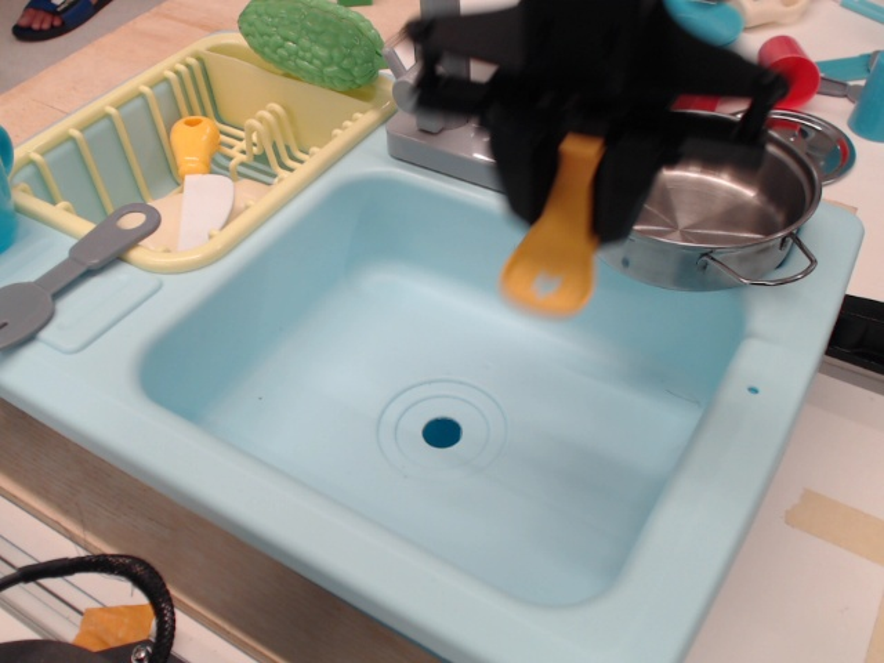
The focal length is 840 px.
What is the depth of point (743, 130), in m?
0.225
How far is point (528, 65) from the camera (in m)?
0.223
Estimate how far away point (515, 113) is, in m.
0.236
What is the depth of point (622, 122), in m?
0.235
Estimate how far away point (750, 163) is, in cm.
23.1
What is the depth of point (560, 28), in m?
0.208
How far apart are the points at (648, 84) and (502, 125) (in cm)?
4.3
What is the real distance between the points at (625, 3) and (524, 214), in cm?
8.7
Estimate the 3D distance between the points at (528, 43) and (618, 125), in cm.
3.6
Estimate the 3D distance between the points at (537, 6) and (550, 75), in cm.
2.1
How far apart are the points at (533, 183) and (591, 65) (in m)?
0.050
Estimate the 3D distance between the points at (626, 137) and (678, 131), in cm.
1.5
